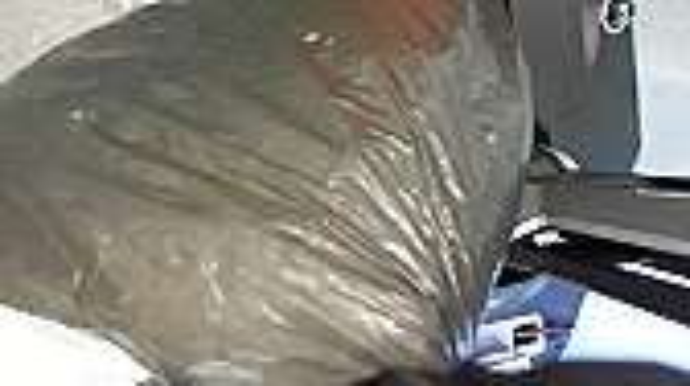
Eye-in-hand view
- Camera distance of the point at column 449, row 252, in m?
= 0.131
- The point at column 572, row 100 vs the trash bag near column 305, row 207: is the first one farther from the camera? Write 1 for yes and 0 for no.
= 1
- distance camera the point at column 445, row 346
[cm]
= 12.4
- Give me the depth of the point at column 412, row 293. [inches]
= 4.8
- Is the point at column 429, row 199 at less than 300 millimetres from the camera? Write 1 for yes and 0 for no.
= 1
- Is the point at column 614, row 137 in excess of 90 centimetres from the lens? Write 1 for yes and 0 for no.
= 0
